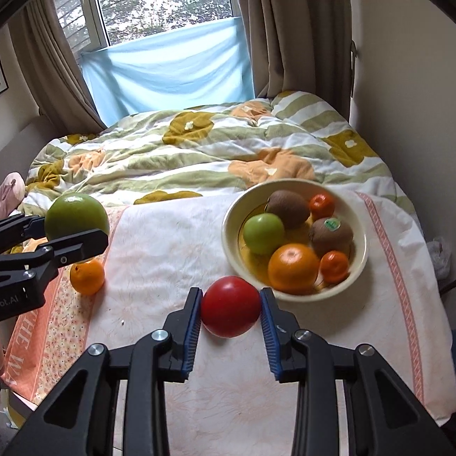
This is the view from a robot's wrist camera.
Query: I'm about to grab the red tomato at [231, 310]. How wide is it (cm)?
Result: 3.0
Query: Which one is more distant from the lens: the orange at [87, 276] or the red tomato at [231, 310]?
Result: orange
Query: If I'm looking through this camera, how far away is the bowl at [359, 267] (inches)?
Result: 8.8
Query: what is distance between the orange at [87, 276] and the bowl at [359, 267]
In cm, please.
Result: 36.2
